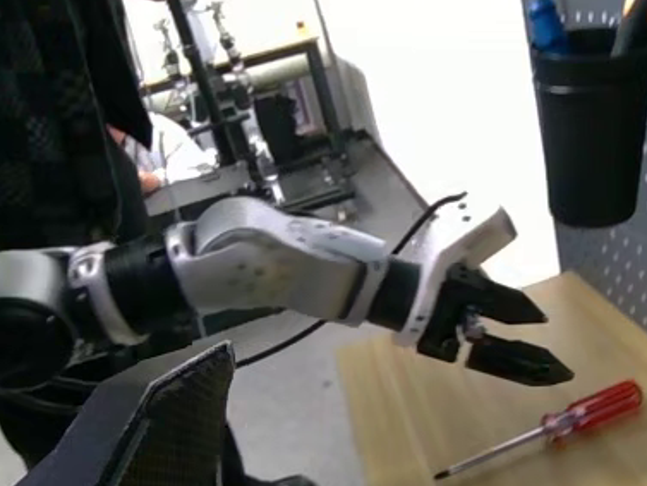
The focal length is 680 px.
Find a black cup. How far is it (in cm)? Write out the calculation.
Pixel: (592, 93)
Endpoints: (541, 127), (644, 127)
Apparent size = 644 − 541 = 103 px
Real size ≈ 6.5 cm
Depth = focal length × real size / apparent size = 680 × 6.5 / 103 = 42.9 cm
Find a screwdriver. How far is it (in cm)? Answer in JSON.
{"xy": [620, 399], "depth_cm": 53.9}
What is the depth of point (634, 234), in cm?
59.0
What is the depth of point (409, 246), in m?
0.448
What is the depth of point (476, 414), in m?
0.592
